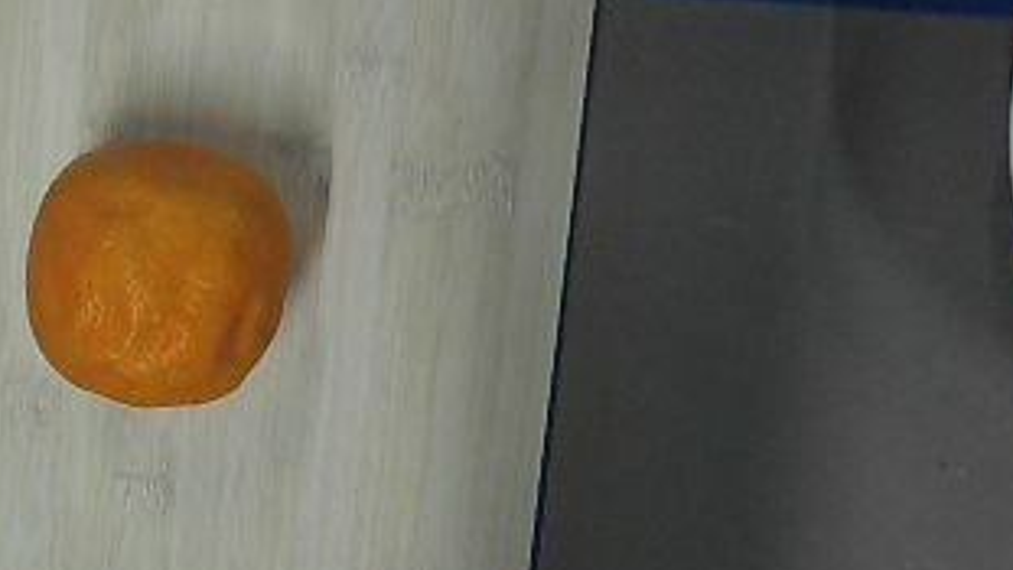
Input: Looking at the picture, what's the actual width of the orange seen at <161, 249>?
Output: Approx. 2.6 inches.
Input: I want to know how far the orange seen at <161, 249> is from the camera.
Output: Approx. 14.7 inches.
